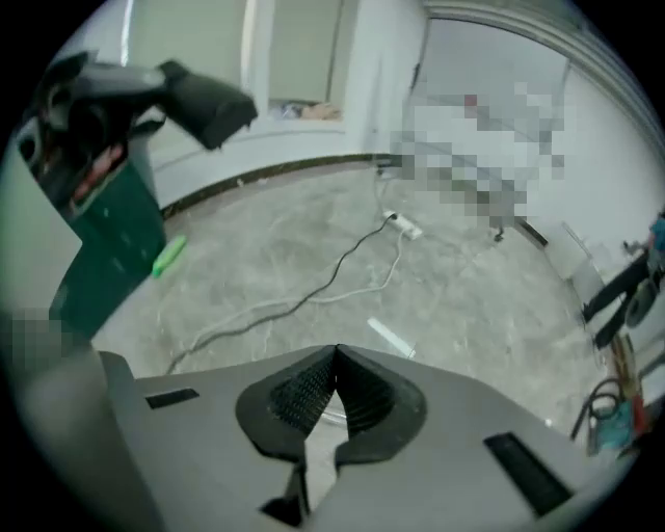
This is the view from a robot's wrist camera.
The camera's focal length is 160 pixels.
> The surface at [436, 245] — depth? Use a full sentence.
The camera is separated from the surface at [436, 245] by 74.0 centimeters.
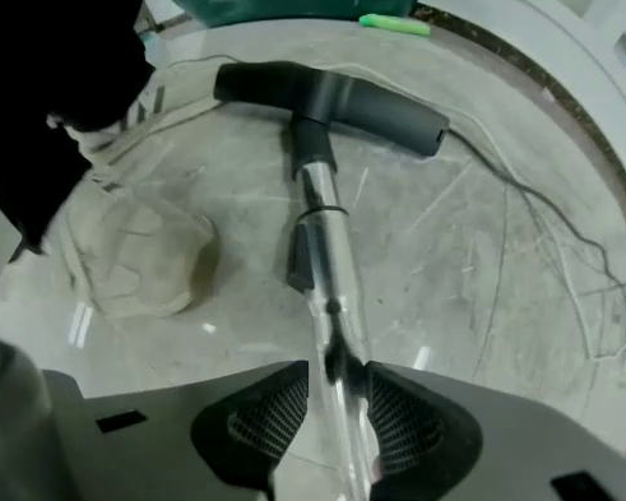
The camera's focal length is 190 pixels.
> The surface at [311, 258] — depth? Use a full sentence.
The camera is separated from the surface at [311, 258] by 12.5 centimeters.
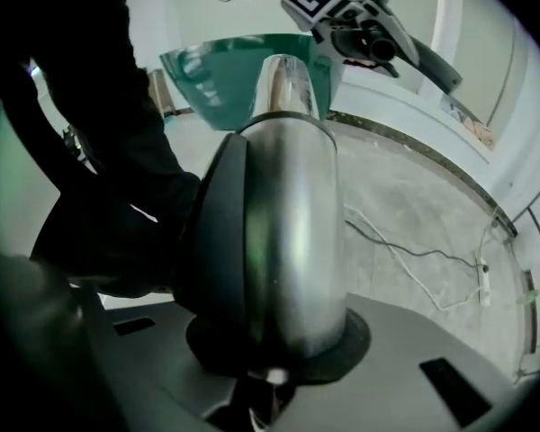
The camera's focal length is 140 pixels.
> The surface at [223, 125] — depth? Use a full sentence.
The camera is separated from the surface at [223, 125] by 82.6 centimeters.
